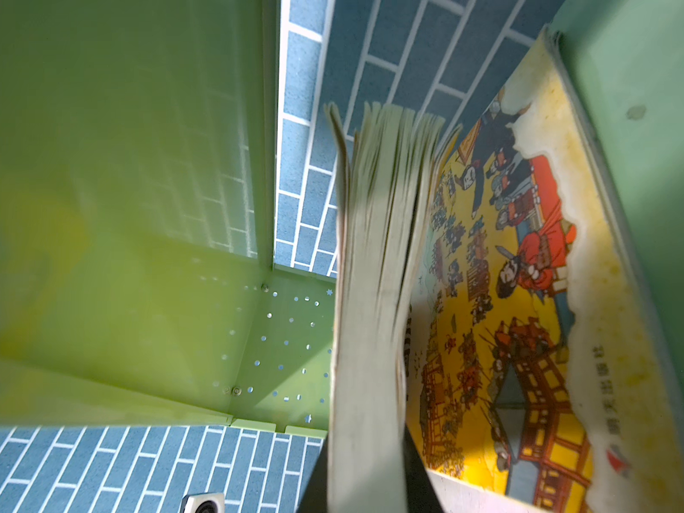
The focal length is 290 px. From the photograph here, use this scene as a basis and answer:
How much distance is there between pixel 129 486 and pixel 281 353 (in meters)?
0.571

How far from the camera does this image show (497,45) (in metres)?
0.289

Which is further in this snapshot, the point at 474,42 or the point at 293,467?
the point at 293,467

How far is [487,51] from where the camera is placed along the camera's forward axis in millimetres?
294

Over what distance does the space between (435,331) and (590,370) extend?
0.106m

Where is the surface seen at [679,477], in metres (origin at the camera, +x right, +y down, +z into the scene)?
(0.077, 0.047, 0.057)

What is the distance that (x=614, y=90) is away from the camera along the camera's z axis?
0.336 ft

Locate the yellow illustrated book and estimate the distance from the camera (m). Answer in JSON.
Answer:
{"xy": [502, 289], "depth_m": 0.131}

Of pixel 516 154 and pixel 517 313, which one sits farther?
pixel 516 154

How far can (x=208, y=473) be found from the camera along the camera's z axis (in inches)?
26.58

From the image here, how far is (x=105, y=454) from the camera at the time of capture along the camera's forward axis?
663mm

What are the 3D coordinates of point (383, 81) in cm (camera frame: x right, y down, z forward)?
(5.0, -18.6, 33.4)

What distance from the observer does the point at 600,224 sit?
90 millimetres

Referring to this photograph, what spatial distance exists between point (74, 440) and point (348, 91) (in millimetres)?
874

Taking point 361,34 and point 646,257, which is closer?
point 646,257

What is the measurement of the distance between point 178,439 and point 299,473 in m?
0.296

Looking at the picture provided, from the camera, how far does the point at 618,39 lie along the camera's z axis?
4.18 inches

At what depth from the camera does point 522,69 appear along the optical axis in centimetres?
14.7
